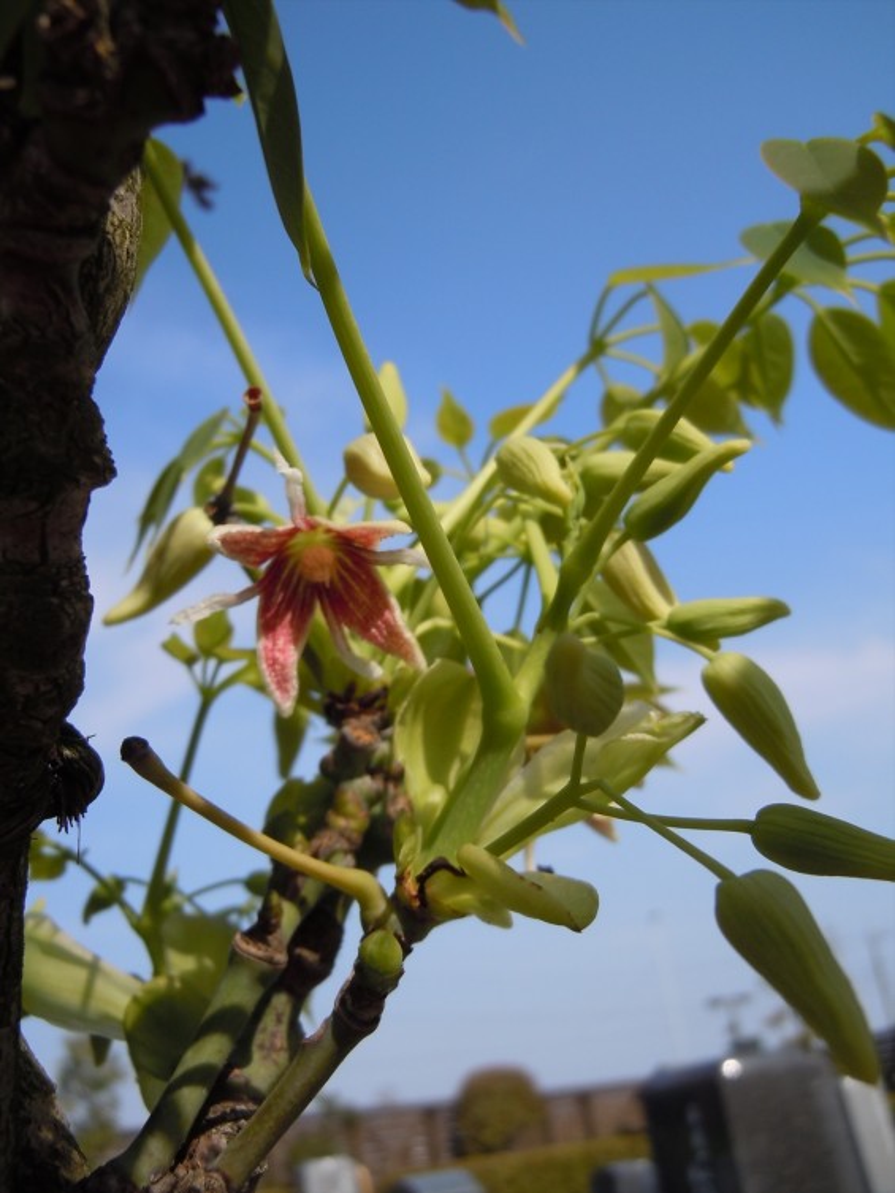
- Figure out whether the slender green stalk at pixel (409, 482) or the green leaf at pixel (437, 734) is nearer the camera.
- the slender green stalk
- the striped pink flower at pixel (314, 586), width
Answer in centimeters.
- approximately 2.6 cm
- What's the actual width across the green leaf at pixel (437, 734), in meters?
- approximately 0.009 m
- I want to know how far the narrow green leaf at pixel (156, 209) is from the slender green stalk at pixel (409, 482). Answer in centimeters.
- approximately 5.6 cm
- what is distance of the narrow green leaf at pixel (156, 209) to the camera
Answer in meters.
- approximately 0.193 m
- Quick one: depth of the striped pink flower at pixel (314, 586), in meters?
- approximately 0.196 m
